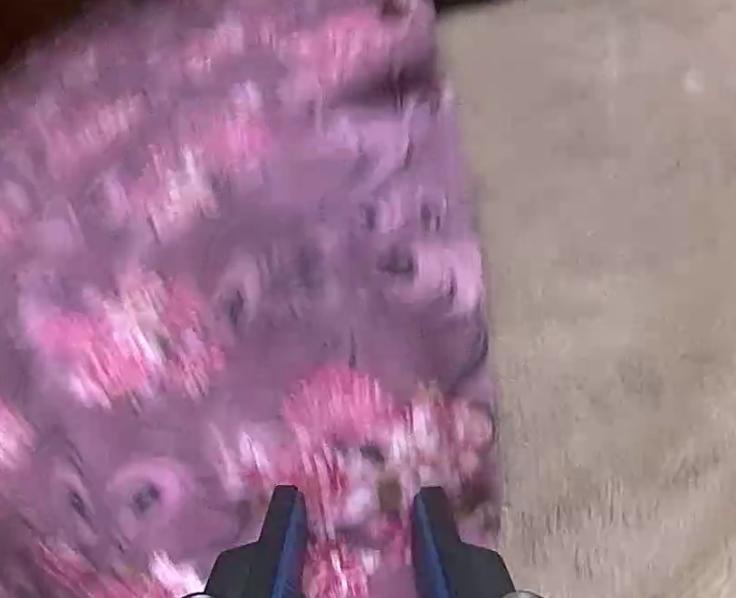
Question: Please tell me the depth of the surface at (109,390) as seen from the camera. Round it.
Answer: Roughly 16 cm

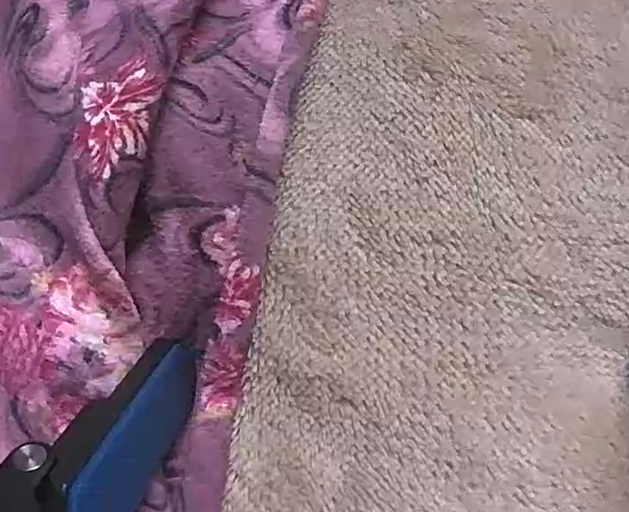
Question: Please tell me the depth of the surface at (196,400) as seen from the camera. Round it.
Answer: Roughly 11 cm

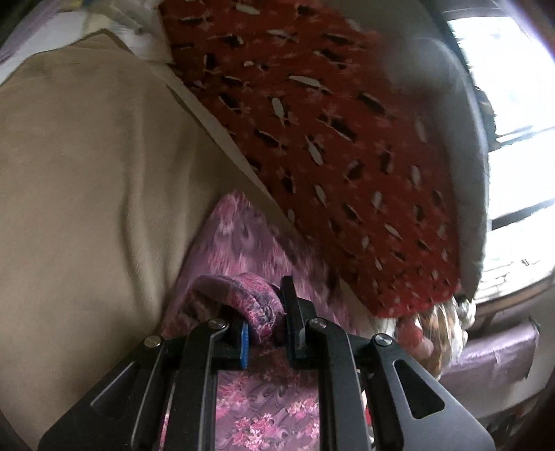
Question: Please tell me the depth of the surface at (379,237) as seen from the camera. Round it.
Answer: Roughly 39 cm

